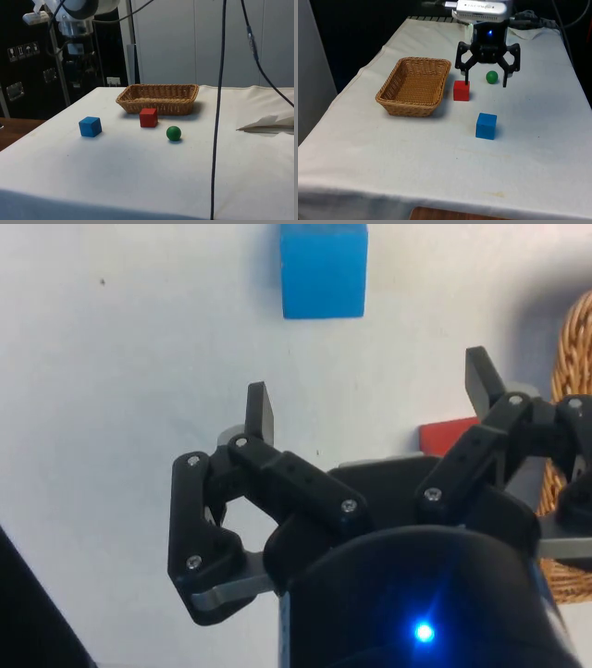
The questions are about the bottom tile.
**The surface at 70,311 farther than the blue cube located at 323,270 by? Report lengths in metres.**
0.065m

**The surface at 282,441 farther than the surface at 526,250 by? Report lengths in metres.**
0.089m

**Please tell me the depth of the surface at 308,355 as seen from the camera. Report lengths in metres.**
0.407m

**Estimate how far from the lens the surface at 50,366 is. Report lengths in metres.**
0.407m

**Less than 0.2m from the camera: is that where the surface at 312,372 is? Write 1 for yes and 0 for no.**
0

